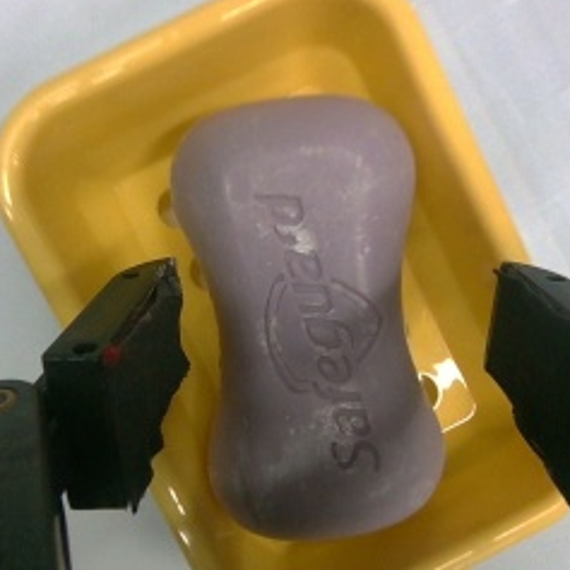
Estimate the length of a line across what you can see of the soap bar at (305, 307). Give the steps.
True span ≈ 8.2 cm
Edges: (284, 99), (329, 537)
Span in the image = √((329 − 284)² + (537 − 99)²) = 440 px
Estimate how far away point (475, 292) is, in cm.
12.1
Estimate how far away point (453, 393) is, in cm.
13.5
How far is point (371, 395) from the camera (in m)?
0.087
